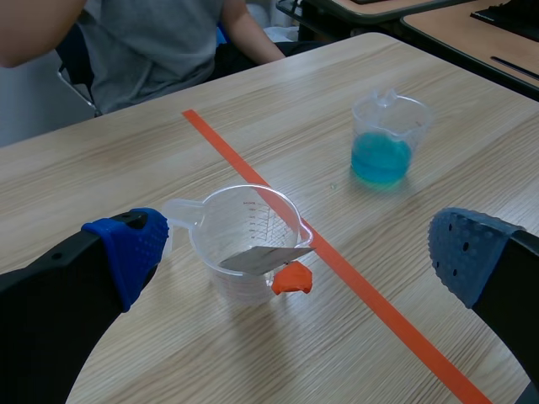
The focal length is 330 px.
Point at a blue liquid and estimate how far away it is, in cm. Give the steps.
Location: (381, 159)
Endpoints: (352, 155), (410, 160)
Size in the image = √((410 - 352)² + (160 - 155)²) = 58 px
True size ≈ 7.1 cm
Distance from the camera = focal length × true size / size in the image = 330 × 7.1 / 58 = 40.4 cm
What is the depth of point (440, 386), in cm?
28.0
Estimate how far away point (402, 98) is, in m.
0.42
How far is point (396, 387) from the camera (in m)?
0.28
